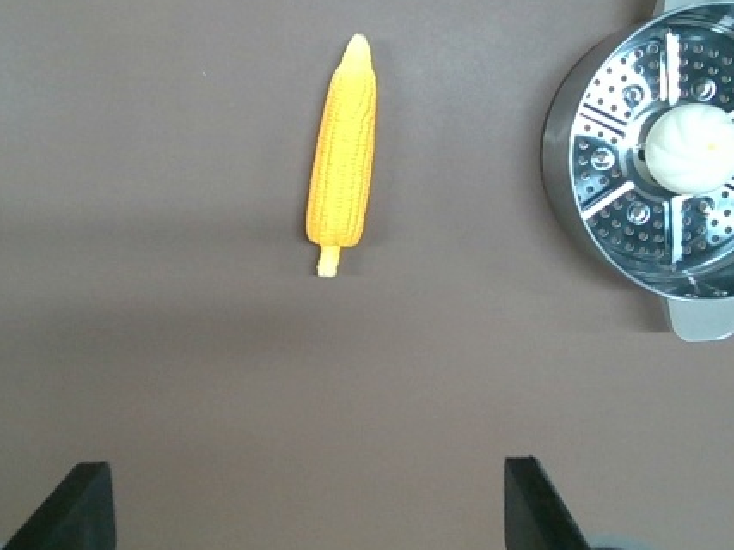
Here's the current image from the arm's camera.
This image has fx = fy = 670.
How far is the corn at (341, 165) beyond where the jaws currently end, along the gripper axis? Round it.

16 inches.

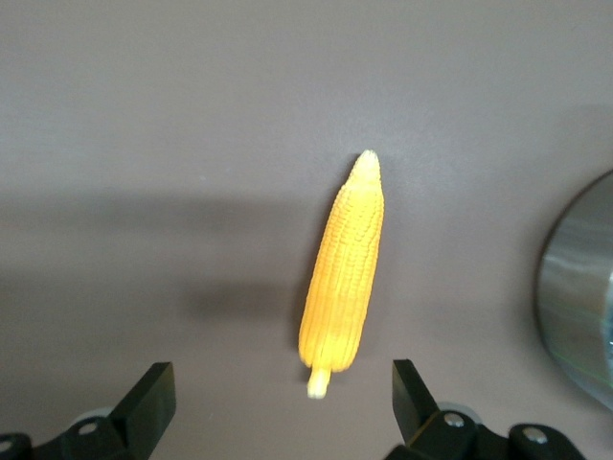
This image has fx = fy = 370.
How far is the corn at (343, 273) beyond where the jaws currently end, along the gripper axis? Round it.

4 inches.

